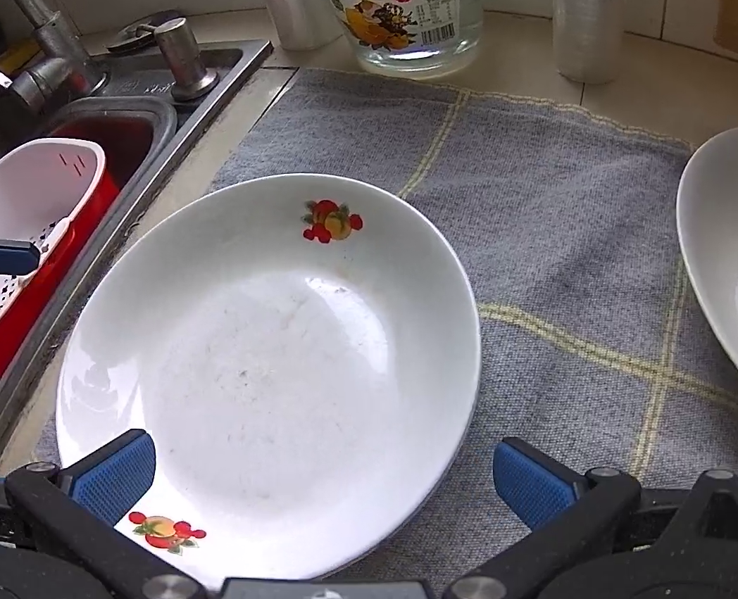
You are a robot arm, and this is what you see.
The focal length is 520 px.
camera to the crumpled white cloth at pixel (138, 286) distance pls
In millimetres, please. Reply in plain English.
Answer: I can't tell, because I don't see any crumpled white cloth.
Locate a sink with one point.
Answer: (118, 131)
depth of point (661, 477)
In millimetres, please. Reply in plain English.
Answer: 172 millimeters, roughly.
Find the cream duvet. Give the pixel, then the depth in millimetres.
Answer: I don't see the cream duvet anywhere in the frame.
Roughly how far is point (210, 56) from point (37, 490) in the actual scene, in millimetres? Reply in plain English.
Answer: Around 416 millimeters.
